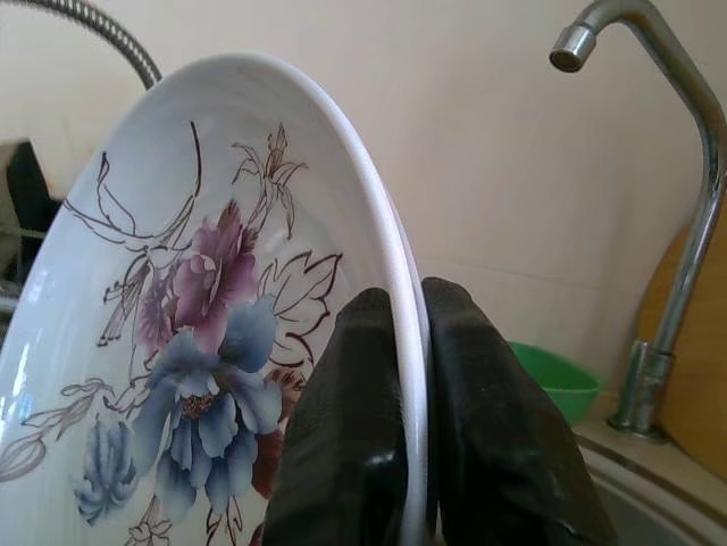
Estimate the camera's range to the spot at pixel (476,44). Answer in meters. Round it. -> 0.43m, roughly.
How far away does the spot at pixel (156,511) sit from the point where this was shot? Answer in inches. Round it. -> Roughly 6in from the viewpoint.
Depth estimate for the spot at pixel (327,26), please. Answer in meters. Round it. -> 0.42m.
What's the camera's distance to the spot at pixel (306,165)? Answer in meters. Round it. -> Somewhere near 0.13m.
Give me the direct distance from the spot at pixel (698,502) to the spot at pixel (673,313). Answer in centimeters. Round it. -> Close to 15cm.
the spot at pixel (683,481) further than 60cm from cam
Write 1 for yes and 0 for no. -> 0
